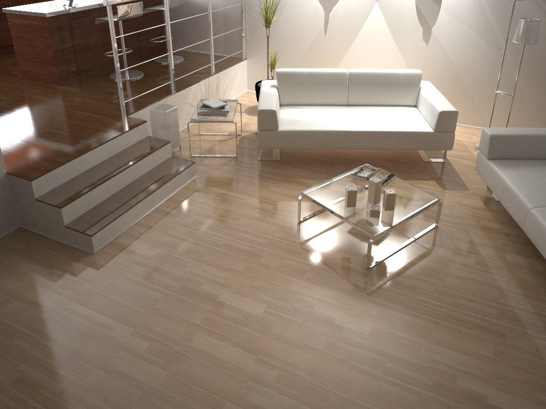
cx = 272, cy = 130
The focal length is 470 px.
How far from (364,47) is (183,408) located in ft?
13.9

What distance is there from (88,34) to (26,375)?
393 cm

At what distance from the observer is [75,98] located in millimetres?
4763

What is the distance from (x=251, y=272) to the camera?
302cm

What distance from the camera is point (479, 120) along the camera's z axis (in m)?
5.16

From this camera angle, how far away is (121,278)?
297cm

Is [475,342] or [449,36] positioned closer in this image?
[475,342]

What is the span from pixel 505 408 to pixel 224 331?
142 centimetres

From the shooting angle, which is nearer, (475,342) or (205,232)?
(475,342)

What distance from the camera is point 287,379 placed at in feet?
7.56

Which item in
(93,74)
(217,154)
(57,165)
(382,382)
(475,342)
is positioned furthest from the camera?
(93,74)

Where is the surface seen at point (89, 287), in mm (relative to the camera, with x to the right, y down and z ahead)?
(-1135, 980, 2893)

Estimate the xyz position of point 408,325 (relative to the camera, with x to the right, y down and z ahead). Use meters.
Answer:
(0.76, 1.10, 2.61)

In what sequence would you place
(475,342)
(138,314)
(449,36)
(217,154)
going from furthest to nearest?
1. (449,36)
2. (217,154)
3. (138,314)
4. (475,342)

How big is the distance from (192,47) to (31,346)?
15.3ft

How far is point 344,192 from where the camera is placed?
11.3 feet

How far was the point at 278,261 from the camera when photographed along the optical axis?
3.12 meters

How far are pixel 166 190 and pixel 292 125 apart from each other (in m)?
1.26

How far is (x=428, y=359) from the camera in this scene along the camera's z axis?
241 cm

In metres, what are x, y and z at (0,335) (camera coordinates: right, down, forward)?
(-1.49, 1.13, 2.56)

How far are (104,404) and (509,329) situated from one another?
2.14 metres

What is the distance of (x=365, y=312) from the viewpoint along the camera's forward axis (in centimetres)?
271

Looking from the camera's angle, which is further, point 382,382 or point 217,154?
point 217,154
